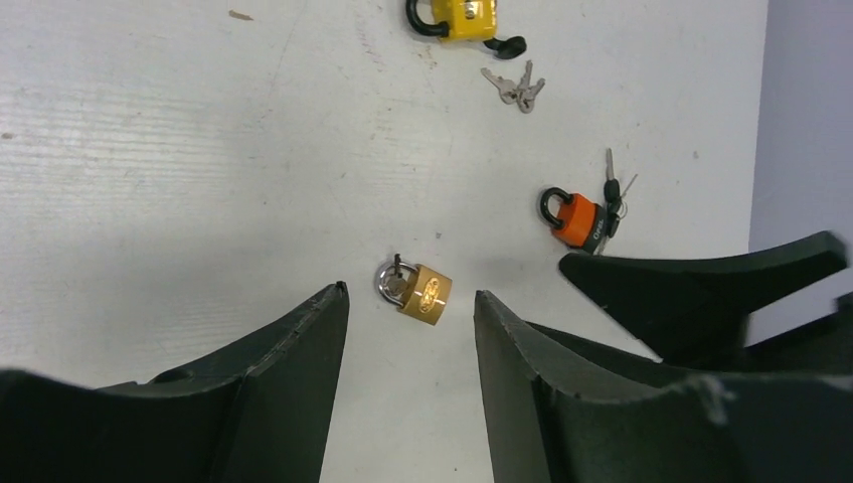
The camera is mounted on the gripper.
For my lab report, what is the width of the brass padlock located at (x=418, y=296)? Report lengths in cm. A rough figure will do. 4
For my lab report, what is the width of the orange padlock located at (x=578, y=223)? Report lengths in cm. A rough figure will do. 4
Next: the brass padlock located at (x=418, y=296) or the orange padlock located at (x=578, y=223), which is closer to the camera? brass padlock
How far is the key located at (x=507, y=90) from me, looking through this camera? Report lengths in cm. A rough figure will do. 35
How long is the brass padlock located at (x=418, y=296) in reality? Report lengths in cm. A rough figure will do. 5
